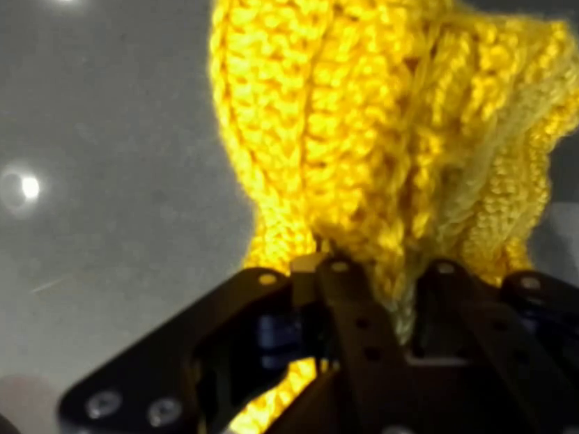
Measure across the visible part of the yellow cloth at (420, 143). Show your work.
Real span ≈ 10.7 cm
Edge pixels: (210, 66), (548, 191)
Span in the image = √((548 − 210)² + (191 − 66)²) = 360 px
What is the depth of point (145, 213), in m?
0.32
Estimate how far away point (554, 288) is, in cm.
11.8
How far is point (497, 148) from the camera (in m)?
0.14
